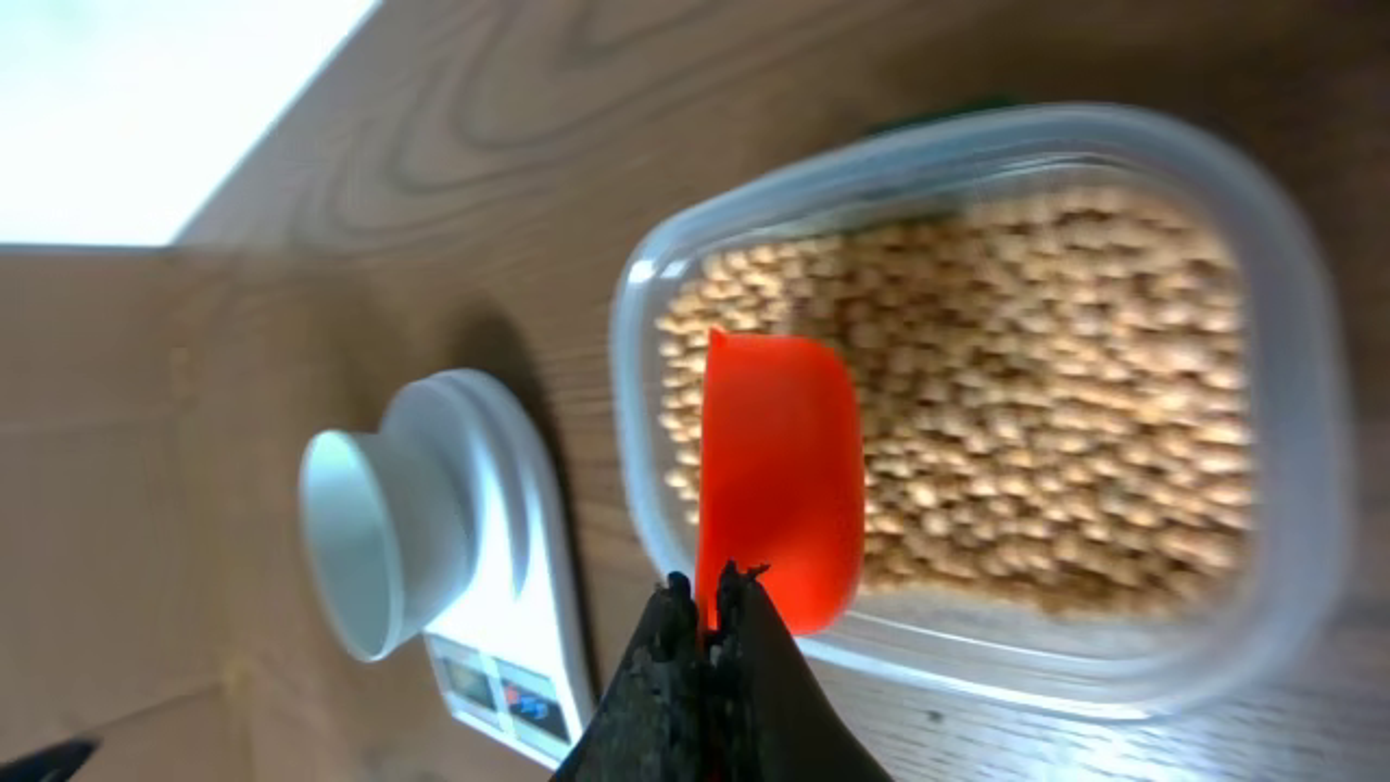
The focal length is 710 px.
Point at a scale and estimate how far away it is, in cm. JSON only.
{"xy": [504, 637], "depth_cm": 38.3}
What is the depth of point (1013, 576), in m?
0.165
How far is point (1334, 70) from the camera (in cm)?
15.0
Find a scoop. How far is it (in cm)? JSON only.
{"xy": [778, 442], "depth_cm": 12.8}
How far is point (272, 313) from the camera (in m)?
0.664
